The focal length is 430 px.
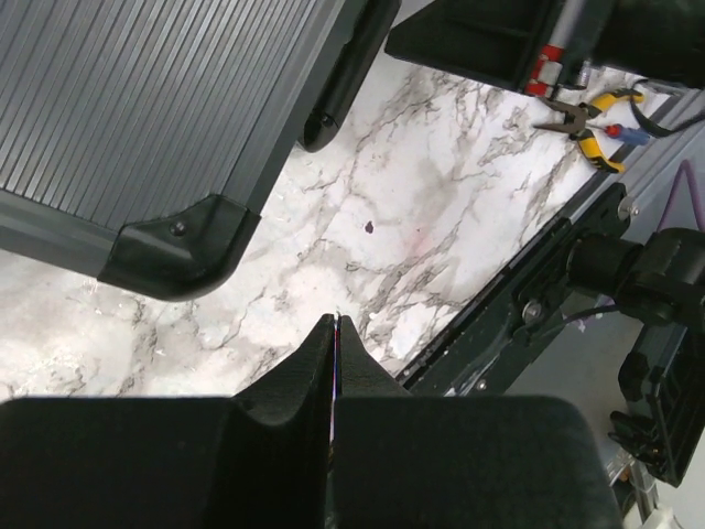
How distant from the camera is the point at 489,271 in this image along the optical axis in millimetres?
430

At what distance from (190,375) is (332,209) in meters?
0.152

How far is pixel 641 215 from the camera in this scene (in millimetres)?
552

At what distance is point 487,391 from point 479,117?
29.3 cm

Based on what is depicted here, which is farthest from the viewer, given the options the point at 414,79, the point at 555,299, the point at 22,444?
the point at 555,299

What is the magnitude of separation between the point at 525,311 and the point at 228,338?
32.2 centimetres

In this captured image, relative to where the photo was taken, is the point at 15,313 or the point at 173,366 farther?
the point at 173,366

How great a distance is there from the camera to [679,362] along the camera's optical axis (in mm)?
565

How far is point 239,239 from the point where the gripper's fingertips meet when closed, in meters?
0.059

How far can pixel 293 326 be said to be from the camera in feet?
1.073

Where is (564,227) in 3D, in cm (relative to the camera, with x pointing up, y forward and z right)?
(4.6, 46.8, 22.7)

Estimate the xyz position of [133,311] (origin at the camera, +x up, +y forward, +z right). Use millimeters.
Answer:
(-25, 262, -136)

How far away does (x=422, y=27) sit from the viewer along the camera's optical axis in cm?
22.6

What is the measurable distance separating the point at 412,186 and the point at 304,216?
0.097 m

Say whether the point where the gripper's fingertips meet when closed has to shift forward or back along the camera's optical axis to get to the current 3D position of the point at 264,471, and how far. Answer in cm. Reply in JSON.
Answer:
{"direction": "back", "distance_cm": 10.0}

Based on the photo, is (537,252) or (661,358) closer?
(537,252)

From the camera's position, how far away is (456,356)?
441 mm

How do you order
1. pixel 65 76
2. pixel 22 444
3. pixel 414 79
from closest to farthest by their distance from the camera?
pixel 22 444 → pixel 65 76 → pixel 414 79

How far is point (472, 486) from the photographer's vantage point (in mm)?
30

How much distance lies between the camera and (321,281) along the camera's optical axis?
328mm

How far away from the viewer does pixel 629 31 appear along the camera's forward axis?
18.2 cm

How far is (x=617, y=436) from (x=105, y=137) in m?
0.784

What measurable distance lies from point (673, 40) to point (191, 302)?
0.284m

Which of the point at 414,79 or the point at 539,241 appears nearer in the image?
the point at 414,79

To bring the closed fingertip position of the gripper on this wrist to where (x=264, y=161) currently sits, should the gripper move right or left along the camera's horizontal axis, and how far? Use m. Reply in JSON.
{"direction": "left", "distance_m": 0.030}

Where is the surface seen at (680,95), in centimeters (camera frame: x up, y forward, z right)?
(21.5, 52.6, 39.9)

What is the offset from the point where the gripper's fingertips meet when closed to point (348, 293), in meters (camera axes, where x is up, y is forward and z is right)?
(0.000, 0.196, 0.001)
